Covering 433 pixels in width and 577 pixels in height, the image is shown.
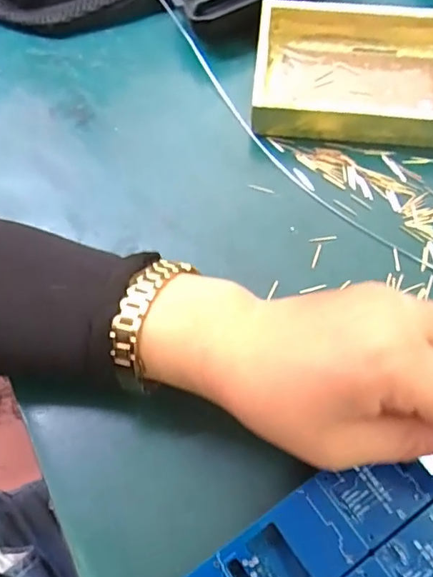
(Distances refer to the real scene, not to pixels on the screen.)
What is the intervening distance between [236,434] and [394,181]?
18.2 cm

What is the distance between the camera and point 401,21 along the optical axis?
0.359 meters

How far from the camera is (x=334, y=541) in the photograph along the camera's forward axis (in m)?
0.225

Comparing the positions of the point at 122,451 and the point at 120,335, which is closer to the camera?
the point at 120,335

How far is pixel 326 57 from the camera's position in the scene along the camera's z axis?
1.232ft

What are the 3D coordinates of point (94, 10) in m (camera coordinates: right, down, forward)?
(-0.085, -0.195, 0.395)

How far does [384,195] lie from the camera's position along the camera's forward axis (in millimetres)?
327

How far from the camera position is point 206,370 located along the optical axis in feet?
0.702

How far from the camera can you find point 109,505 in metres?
0.258

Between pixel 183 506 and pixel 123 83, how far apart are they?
0.904 feet

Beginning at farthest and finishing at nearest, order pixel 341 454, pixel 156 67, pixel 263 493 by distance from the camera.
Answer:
1. pixel 156 67
2. pixel 263 493
3. pixel 341 454

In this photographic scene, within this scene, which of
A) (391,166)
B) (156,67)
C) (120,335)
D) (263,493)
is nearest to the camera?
(120,335)

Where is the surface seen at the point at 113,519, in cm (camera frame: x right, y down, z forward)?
(-5.0, 11.2, 25.5)

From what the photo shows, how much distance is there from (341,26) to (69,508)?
0.343 m

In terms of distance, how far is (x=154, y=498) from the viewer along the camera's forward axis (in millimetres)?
258

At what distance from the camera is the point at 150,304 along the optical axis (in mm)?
230

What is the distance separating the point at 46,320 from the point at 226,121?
0.610 ft

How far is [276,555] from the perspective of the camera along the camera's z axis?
23.6 cm

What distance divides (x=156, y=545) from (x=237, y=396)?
9.5 cm

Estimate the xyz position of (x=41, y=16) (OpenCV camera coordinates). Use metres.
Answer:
(-0.123, -0.190, 0.394)

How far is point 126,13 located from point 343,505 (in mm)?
359

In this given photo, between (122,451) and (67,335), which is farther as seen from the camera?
(122,451)

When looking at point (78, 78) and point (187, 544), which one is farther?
point (78, 78)
